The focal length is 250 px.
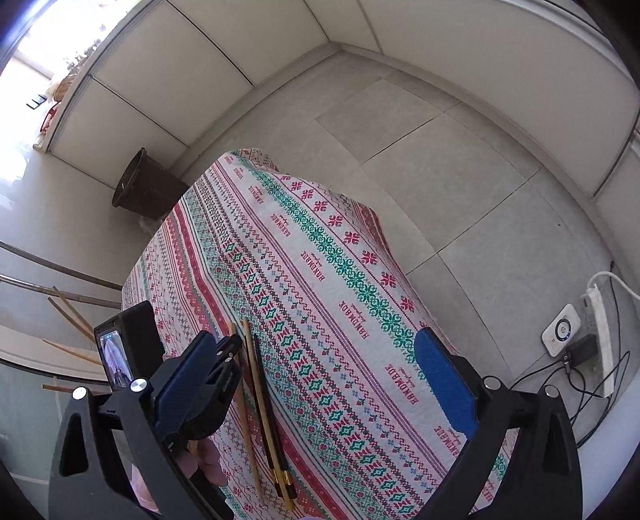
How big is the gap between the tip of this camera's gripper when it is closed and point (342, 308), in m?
0.098

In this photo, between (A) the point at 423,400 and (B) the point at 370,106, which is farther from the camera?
(B) the point at 370,106

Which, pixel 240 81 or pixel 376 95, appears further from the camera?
pixel 240 81

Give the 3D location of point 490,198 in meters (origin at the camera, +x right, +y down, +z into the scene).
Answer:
(0.372, -0.141, 0.416)

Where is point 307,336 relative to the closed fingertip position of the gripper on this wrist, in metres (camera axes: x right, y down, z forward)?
(-0.010, 0.034, 0.104)

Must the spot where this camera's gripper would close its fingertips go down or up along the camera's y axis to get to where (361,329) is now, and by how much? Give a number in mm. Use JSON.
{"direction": "down", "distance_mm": 20}

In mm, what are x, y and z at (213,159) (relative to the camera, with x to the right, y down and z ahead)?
(-447, -460, 947)

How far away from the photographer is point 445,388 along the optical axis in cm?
7.8

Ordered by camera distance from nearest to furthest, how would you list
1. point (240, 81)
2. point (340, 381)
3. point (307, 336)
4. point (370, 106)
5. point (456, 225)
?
point (340, 381)
point (307, 336)
point (456, 225)
point (370, 106)
point (240, 81)

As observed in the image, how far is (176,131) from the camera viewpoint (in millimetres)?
842

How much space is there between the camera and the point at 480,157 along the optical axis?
0.445m

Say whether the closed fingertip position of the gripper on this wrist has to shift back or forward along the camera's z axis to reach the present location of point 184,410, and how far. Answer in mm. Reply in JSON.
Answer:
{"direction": "back", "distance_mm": 58}

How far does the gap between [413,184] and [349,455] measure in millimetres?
524

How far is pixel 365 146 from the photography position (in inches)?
23.63

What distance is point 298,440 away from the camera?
7.95 inches

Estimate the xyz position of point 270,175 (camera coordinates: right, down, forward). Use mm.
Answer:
(-65, -126, 333)

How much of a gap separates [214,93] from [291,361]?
106.3cm

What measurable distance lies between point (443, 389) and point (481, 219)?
466 millimetres

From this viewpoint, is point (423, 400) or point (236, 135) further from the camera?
point (236, 135)

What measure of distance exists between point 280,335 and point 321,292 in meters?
0.063

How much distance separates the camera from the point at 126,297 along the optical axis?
0.467 m

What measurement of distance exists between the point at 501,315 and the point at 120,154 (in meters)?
1.403

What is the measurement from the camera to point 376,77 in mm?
676

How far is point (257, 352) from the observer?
0.827 ft

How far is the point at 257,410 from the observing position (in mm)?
228

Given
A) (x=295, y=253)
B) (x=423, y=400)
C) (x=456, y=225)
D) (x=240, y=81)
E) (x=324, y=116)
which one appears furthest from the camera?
(x=240, y=81)

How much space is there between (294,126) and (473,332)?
81.0cm
